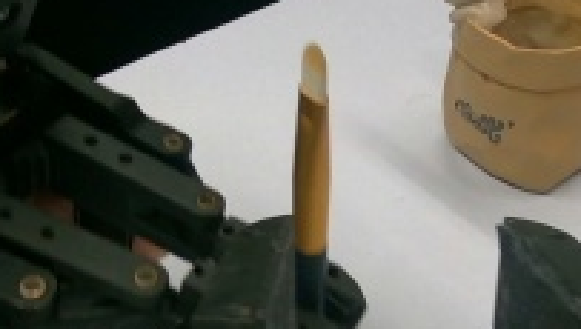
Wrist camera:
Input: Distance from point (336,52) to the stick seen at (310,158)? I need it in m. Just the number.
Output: 0.326
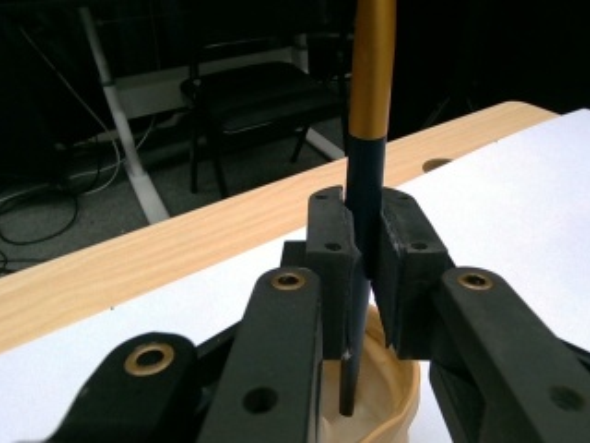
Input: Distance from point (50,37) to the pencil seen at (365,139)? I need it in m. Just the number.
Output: 1.651
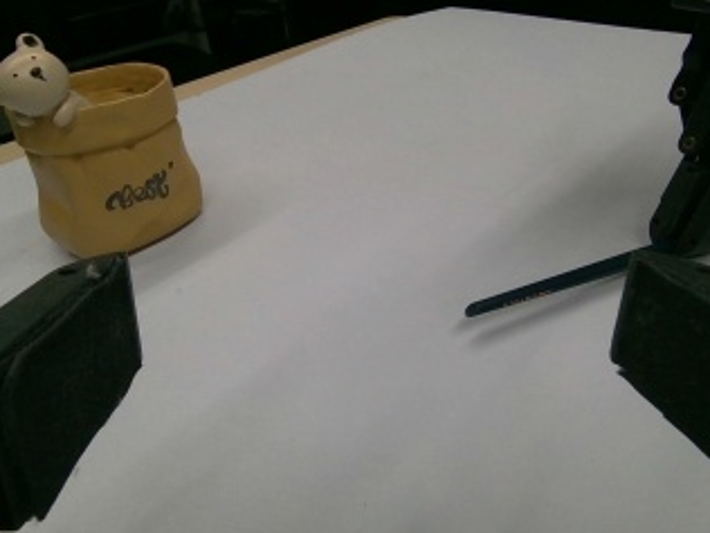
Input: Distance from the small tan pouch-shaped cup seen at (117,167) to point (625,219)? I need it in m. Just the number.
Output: 0.257
